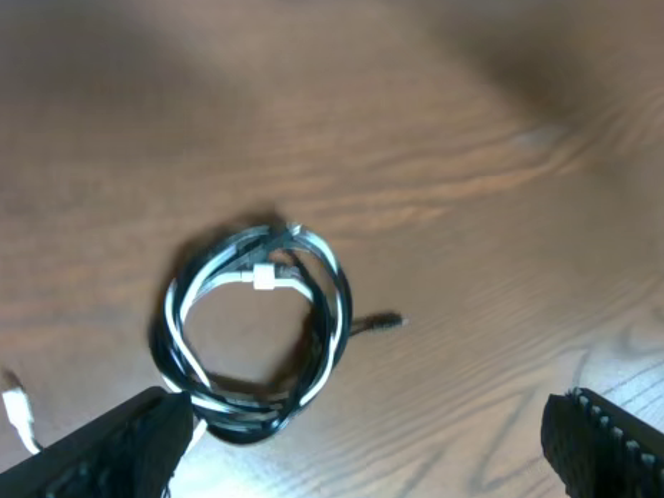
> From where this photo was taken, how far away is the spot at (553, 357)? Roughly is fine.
Approximately 43 centimeters.
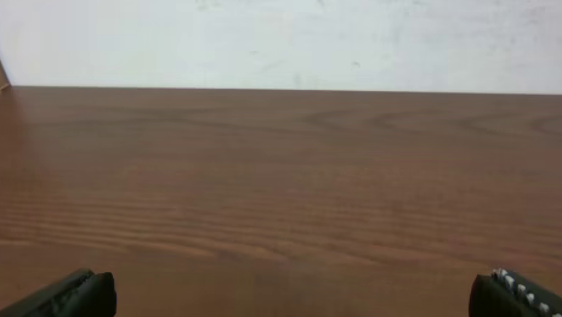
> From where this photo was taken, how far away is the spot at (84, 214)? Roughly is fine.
Approximately 38 centimeters.
